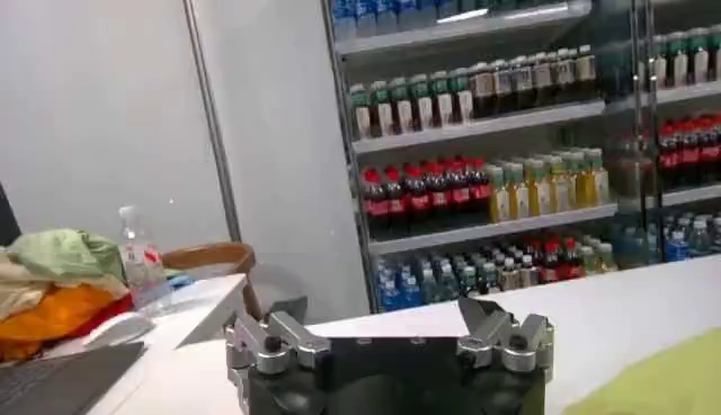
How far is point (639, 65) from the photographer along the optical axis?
3.729 feet

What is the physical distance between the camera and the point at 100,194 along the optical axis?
1845 mm

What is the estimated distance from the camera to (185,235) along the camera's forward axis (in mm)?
1871

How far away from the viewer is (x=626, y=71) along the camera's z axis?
1172 millimetres

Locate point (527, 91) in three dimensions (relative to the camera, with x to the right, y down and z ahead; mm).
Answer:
(578, -418, 1287)

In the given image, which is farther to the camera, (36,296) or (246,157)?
(246,157)

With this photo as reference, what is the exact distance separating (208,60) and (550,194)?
1610 mm

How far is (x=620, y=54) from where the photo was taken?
118.3cm

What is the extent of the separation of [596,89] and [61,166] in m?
2.387

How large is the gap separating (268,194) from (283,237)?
8.88 inches

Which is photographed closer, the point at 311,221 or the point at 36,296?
the point at 36,296

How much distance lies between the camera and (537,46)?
4.983 ft

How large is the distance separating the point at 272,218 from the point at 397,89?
36.51 inches

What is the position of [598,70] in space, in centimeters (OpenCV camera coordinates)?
(82.5, -49.3, 128.3)

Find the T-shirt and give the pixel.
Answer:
[659, 383]

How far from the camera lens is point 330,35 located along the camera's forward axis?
3.597 ft

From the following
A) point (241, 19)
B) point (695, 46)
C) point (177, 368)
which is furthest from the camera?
point (241, 19)

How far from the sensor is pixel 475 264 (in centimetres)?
140.6
